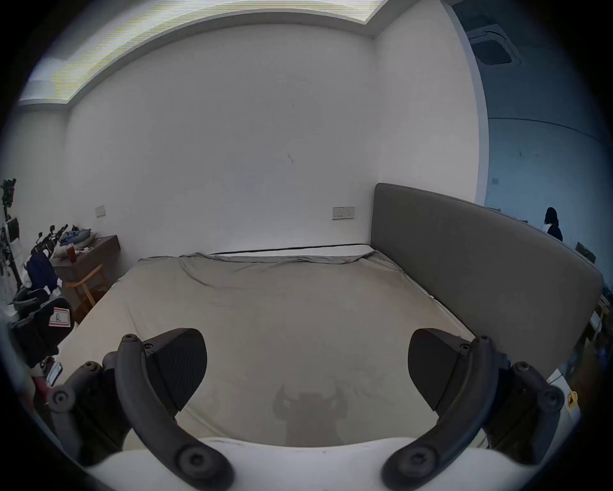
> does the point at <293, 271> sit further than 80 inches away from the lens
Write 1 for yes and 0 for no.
0
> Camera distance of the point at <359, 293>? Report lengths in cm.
85.0 centimeters or so.
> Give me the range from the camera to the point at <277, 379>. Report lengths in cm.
I'd estimate 45.4 centimeters.
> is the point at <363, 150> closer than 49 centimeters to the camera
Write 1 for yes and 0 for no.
0
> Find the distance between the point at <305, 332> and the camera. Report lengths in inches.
Somewhere near 25.3 inches.
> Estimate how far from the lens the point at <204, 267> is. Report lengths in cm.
Approximately 106.8 centimeters.
